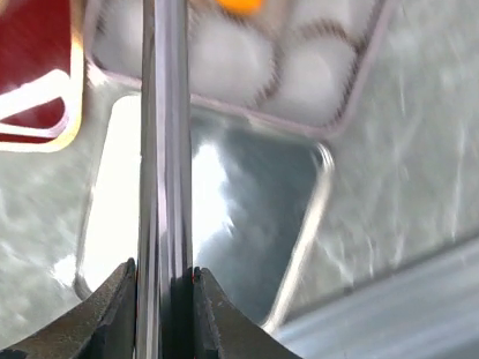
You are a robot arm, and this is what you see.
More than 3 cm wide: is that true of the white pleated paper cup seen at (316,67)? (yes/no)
Yes.
